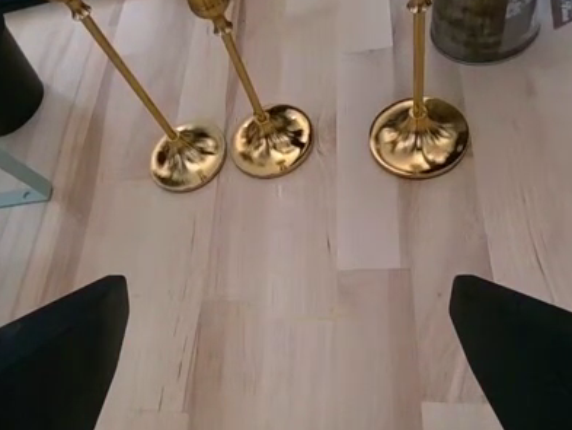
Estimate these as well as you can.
The distance between the lens and the spot at pixel (552, 334) is 8.0 cm.
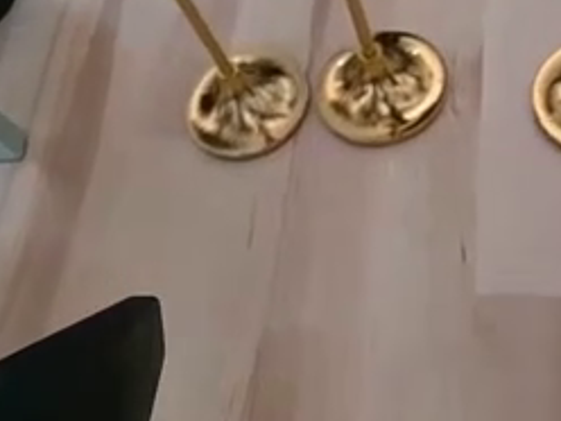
The distance between the lens and the spot at pixel (175, 157) is 38.9 cm.
